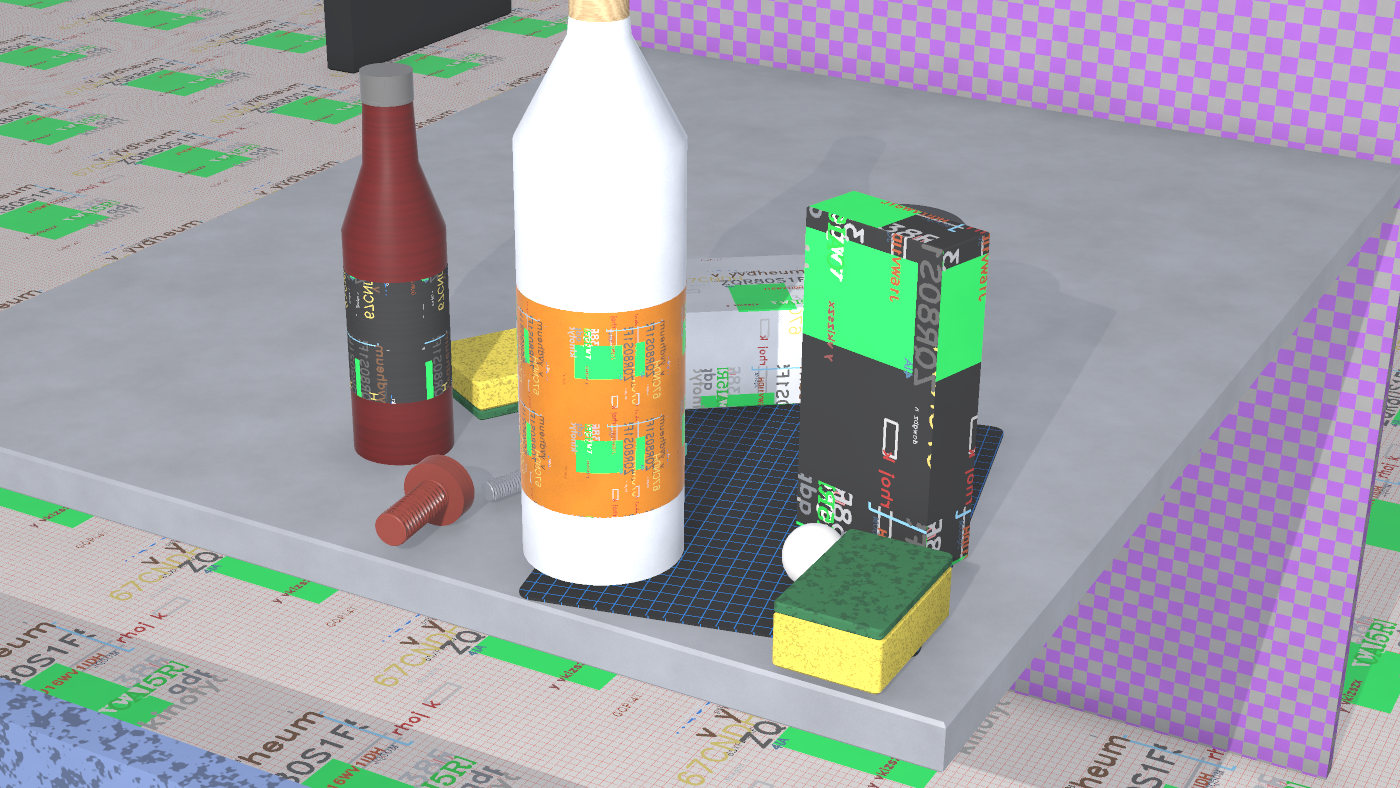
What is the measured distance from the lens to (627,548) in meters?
1.144

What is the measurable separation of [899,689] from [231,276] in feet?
2.299

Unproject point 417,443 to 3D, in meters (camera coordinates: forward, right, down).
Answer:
(1.281, -0.166, 0.029)

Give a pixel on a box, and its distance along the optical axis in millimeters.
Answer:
(890,371), 1131 millimeters

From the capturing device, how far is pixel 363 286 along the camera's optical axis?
1242 mm

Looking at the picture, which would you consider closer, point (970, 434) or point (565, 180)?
point (565, 180)

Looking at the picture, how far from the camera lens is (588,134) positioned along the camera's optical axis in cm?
105.7

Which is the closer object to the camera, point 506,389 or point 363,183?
point 363,183

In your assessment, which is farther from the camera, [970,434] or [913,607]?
[970,434]

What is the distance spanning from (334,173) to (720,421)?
1.877 ft

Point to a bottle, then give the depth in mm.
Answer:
(601, 309), 1087 mm

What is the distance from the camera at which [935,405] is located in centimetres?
111.7

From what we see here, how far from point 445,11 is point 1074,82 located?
2738mm

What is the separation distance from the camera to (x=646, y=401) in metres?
1.115

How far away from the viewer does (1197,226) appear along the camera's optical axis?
1.683m

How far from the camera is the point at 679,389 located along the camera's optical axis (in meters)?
1.135

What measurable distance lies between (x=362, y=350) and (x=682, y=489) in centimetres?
22.2

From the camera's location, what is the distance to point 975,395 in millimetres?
1141

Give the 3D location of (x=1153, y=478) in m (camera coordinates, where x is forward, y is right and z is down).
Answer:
(1.287, 0.268, 0.050)
